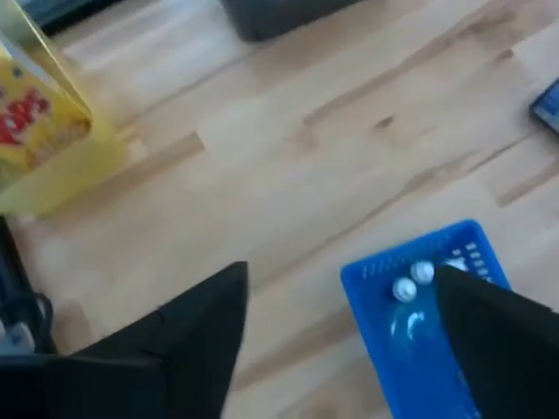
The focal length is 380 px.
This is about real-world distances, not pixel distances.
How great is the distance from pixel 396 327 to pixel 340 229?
0.098 metres

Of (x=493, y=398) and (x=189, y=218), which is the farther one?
(x=189, y=218)

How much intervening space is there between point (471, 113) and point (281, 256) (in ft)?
0.759

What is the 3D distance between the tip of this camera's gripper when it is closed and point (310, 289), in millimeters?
235

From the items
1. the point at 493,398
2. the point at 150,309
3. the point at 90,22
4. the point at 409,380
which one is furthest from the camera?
the point at 90,22

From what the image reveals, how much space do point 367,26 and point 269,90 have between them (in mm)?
125

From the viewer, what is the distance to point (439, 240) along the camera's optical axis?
283mm

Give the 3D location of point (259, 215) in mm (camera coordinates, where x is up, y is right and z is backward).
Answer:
(-6, -18, -360)

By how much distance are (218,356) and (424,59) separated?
382mm

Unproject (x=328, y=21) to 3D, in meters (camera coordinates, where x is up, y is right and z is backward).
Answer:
(0.200, 0.053, -0.399)

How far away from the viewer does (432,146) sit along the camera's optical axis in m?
0.353

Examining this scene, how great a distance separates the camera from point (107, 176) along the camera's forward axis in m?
0.389

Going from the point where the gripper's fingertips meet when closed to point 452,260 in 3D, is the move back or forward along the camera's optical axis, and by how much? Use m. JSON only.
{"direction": "forward", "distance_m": 0.183}

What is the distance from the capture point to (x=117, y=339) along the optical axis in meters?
0.066

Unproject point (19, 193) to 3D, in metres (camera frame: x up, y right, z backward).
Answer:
(0.013, -0.222, -0.338)

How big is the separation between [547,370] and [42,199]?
0.398m

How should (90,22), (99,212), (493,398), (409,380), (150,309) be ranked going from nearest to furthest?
(493,398), (409,380), (150,309), (99,212), (90,22)

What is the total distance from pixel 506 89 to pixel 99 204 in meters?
0.418

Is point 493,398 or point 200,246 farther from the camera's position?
point 200,246

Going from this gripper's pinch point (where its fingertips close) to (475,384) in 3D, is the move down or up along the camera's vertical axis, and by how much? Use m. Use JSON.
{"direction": "down", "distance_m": 0.020}

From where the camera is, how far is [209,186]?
0.373 m

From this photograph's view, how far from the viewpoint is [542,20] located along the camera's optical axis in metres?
0.370

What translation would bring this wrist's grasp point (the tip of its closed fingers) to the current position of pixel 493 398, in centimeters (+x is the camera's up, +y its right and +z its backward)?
(-2.0, 2.7, 3.2)

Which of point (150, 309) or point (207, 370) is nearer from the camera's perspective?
point (207, 370)

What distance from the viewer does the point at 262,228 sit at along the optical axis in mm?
356

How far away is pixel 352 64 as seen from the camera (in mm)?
384

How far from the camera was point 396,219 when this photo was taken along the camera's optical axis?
0.342m
